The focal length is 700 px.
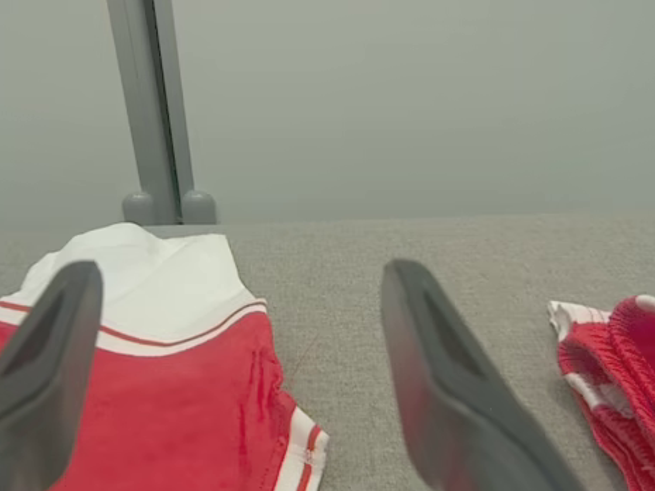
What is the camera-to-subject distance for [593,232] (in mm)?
474

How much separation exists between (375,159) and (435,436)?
28.27 inches

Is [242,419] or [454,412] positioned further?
[242,419]

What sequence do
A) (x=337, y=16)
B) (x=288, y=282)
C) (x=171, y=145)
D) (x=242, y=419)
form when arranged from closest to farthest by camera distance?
(x=242, y=419), (x=288, y=282), (x=337, y=16), (x=171, y=145)

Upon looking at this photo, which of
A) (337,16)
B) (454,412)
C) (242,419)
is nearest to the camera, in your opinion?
(454,412)

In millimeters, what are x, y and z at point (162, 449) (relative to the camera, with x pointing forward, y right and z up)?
(286, -70, -85)

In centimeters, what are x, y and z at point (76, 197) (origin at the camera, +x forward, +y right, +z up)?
(81.2, -30.9, 6.1)

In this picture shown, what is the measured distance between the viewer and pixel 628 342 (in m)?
0.309

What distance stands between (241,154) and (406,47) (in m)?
0.215

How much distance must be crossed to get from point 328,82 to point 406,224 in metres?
0.307

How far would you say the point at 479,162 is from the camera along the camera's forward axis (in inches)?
31.36

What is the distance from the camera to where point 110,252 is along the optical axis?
0.392m

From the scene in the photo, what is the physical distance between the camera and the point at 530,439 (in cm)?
8.0

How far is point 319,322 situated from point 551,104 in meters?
0.493

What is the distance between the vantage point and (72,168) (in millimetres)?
792

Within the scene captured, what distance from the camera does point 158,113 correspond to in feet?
2.531

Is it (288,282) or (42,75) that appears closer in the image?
(288,282)

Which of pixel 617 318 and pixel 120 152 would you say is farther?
pixel 120 152

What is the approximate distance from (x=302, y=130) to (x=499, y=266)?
39.0 cm

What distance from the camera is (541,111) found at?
30.20 inches

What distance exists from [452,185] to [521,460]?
0.747 metres

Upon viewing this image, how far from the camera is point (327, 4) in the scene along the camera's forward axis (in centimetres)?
70.5

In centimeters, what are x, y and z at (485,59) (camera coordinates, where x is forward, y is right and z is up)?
(73.8, 15.8, 19.5)
